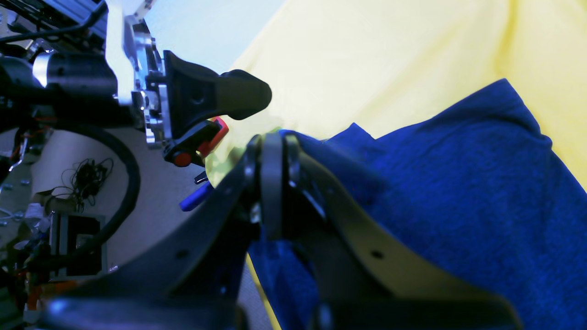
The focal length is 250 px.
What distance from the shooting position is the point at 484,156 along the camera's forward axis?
0.152 meters

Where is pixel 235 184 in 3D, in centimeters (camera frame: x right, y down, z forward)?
(-2.0, 0.7, 8.7)

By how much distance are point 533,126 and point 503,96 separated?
0.076 feet

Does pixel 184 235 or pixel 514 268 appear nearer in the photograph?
pixel 184 235

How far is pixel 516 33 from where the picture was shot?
16.0 centimetres

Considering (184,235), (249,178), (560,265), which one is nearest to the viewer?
(184,235)

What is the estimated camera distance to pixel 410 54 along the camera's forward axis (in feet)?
0.637

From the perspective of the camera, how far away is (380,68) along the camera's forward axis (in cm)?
20.4

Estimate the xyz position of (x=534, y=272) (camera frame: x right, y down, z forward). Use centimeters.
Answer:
(12.8, 5.7, 13.1)

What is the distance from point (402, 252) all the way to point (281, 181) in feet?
0.150

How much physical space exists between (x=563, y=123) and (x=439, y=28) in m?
0.102

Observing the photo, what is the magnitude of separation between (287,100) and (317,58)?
48mm

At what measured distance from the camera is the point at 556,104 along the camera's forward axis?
14.3 cm

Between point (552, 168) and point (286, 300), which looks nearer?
point (552, 168)

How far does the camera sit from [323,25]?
0.243m

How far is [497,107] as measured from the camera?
0.150 m

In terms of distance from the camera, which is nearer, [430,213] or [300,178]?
[300,178]

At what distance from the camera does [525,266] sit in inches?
5.26

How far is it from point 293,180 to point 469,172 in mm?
125

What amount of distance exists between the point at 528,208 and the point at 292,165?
0.458ft

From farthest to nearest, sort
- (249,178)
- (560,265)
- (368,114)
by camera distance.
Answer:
(368,114) > (560,265) > (249,178)

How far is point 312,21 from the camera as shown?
251 mm

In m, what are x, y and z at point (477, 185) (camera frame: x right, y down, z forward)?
(0.112, 0.012, 0.151)
